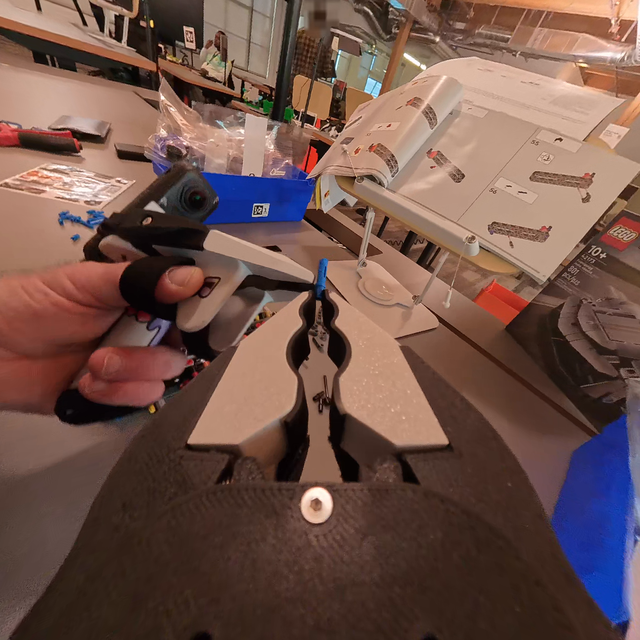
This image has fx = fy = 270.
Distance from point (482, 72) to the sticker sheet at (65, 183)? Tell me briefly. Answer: roughly 30.6 inches
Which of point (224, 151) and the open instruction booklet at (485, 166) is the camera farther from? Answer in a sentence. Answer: That's point (224, 151).
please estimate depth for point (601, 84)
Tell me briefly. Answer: Somewhere near 191.1 inches.
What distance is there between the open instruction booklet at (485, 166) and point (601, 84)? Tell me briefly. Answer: About 304.8 inches.
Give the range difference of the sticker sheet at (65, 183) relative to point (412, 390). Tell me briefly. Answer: By about 16.8 inches.
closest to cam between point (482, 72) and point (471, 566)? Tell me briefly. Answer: Point (471, 566), I think.
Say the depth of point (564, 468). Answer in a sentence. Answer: Point (564, 468) sits about 13.5 inches away.
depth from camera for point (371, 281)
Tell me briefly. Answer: Maybe 21.3 inches.
